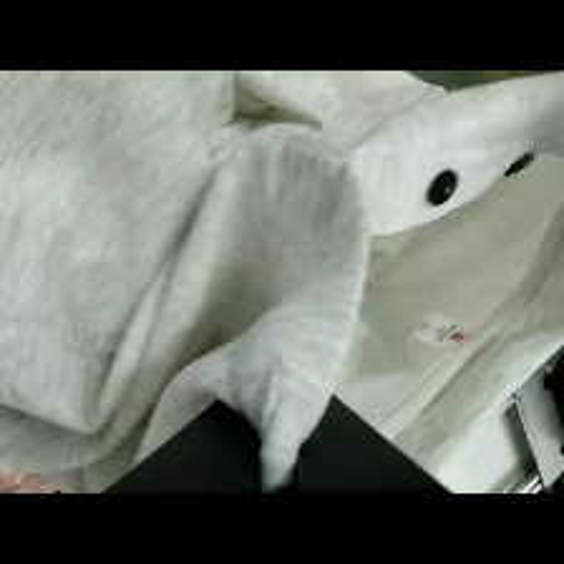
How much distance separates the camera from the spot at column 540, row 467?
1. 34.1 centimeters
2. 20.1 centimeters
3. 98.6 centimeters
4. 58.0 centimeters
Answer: 4. 58.0 centimeters
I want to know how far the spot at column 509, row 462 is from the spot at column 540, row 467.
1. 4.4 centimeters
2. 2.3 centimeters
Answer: 1. 4.4 centimeters
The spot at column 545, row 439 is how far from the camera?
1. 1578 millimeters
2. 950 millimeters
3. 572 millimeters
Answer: 3. 572 millimeters
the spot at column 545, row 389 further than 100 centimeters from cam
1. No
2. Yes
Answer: 1. No
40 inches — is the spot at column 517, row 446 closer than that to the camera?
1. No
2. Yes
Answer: 2. Yes
